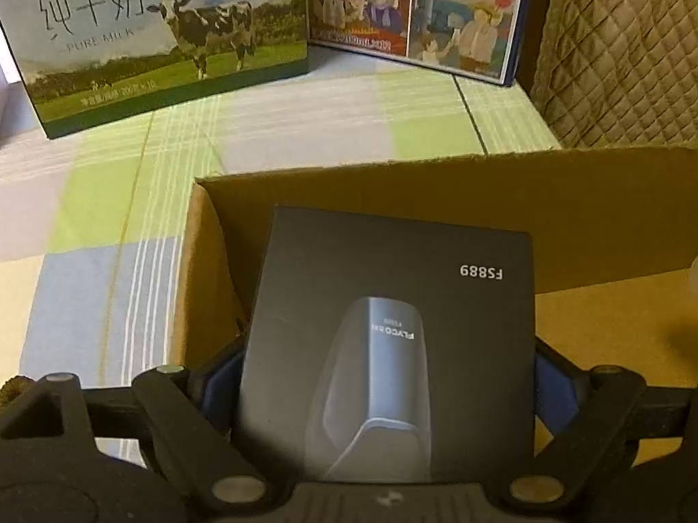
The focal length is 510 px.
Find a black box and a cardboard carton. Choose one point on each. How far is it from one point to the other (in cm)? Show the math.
Black box: pixel (390, 351), depth ~ 10.8 cm
Cardboard carton: pixel (617, 222), depth ~ 26.9 cm
Gap across the image ~ 13.1 cm
Depth gap = 26.9 - 10.8 = 16.1 cm
Distance = sqrt(gap across the image**2 + depth gap**2) = sqrt(13.1**2 + 16.1**2) = 20.8 cm
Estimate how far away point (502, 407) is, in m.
0.108
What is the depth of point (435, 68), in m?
0.466
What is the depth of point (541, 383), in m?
0.114
